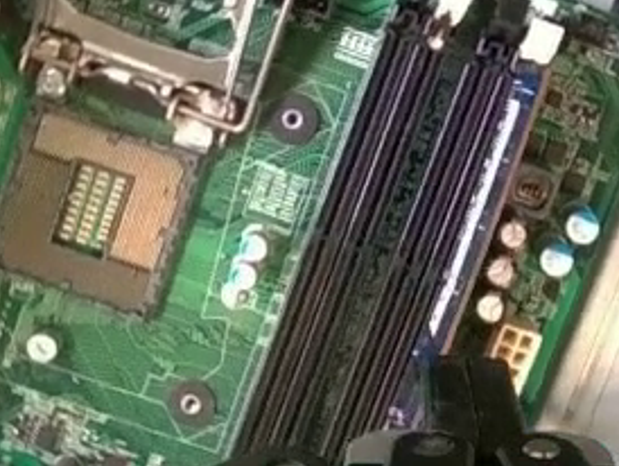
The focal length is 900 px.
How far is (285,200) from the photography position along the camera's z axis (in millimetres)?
218

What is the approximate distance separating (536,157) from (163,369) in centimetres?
10.5

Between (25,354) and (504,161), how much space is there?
127mm

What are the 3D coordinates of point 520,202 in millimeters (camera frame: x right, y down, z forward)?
(50, -7, 207)

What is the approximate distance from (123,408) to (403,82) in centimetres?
10.7

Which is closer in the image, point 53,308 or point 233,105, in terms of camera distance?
point 233,105

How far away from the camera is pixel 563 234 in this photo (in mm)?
213

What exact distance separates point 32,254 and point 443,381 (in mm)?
116

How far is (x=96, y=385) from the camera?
231 millimetres

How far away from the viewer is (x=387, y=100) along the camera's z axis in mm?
205

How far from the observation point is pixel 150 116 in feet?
0.70

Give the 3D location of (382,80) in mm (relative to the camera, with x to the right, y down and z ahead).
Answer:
(17, -35, 204)

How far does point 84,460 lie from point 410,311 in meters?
0.09

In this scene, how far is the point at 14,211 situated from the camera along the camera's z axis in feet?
0.72

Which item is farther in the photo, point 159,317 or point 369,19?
point 159,317

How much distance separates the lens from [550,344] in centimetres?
22.2

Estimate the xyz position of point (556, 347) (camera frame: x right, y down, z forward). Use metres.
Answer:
(0.065, 0.030, 0.232)

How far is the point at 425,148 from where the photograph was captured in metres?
0.21

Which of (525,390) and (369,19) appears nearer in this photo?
(369,19)

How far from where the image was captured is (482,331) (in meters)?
0.21

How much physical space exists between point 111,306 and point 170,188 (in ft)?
0.11
